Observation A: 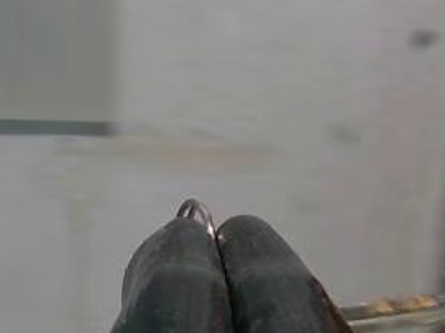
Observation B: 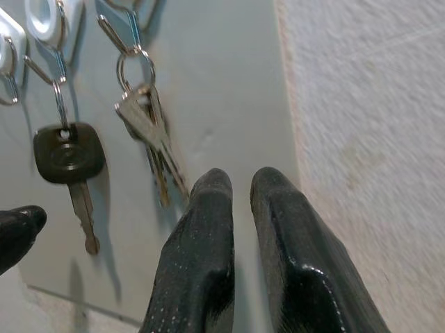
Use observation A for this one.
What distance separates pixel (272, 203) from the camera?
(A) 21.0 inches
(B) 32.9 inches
(A) 21.0 inches
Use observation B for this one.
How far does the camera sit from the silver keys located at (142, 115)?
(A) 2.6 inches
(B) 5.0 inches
(B) 5.0 inches
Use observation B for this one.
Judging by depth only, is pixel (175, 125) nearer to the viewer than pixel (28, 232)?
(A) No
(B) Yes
(B) Yes
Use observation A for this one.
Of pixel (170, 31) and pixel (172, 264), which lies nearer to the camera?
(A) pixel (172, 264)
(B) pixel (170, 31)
(A) pixel (172, 264)
